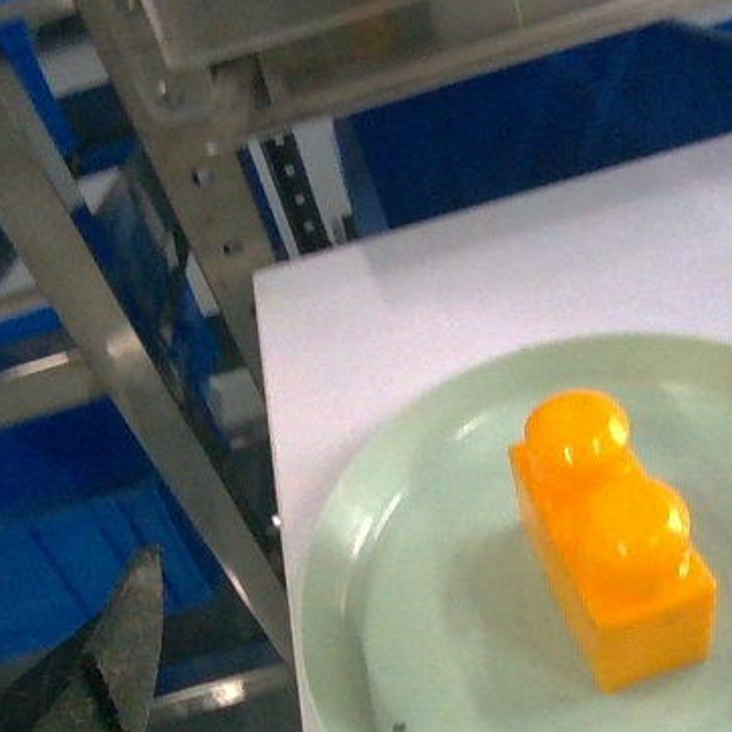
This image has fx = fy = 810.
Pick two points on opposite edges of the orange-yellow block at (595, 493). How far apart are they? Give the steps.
True size: about 7.8 cm
Edges: (554, 397), (670, 667)
Apparent size = sqrt((670 - 554)^2 + (667 - 397)^2) = 294 px
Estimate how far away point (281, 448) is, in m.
0.310
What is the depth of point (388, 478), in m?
0.273
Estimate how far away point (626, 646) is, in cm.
20.0
